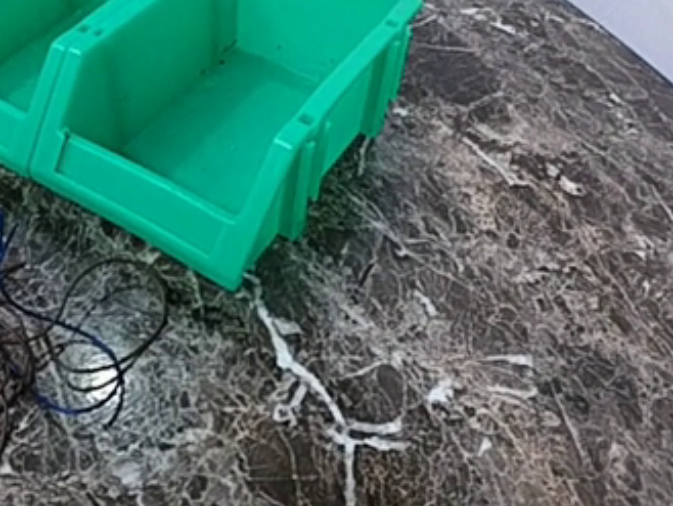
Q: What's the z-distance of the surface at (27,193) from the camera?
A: 34.3 cm
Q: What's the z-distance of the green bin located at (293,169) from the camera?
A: 29.0 cm
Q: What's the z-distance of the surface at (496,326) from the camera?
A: 32.8 cm
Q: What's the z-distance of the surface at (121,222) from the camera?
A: 30.1 cm
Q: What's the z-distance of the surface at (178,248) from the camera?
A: 29.2 cm
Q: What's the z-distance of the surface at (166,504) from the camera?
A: 25.5 cm
